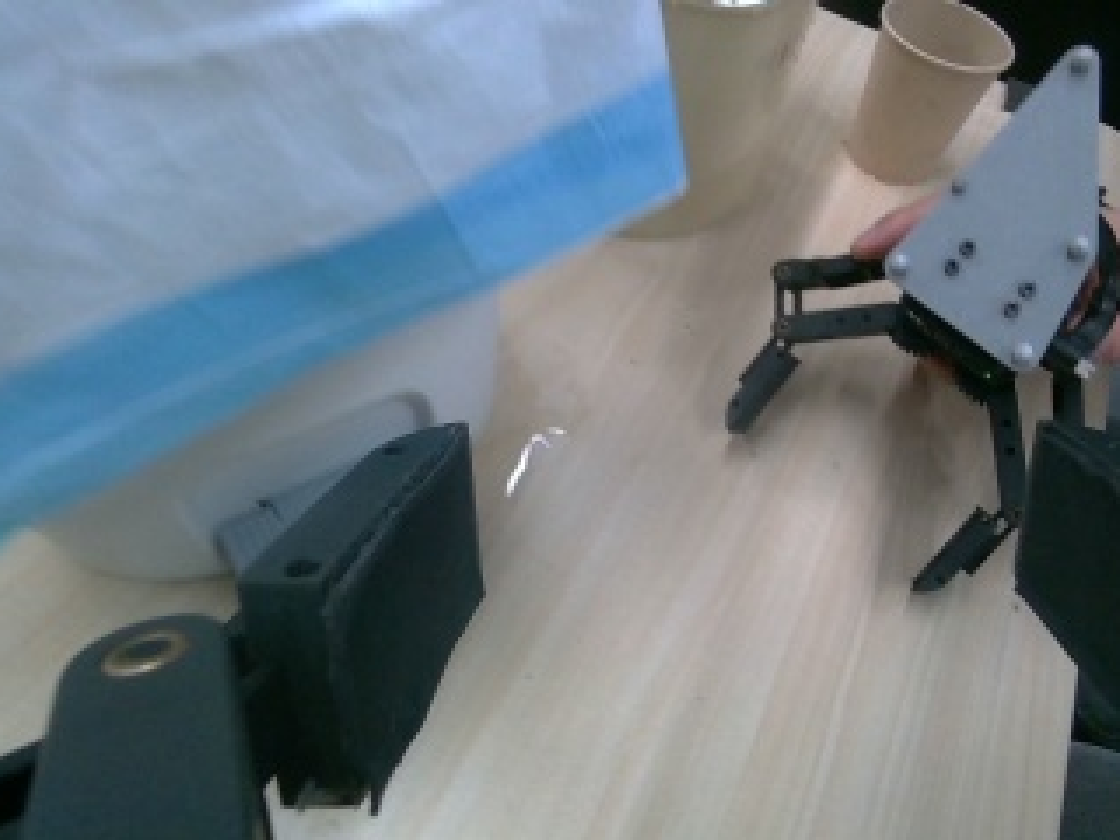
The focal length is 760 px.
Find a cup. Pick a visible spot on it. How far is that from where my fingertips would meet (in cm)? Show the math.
Where the fingertips would meet: at (740, 470), depth ≈ 11.4 cm
Cup: at (915, 117), depth ≈ 41.5 cm
Forward = object depth - fingertip depth = 41.5 - 11.4 = 30.1 cm
Right of the fingertips ≈ 12.2 cm
Down from the fingertips ≈ -17.4 cm
Total distance = sqrt(forward^2 + right^2 + down^2) = sqrt(30.1^2 + 12.2^2 + (-17.4)^2) = 36.8 cm
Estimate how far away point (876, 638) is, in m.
0.287
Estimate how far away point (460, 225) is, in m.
0.124
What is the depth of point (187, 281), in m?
0.115
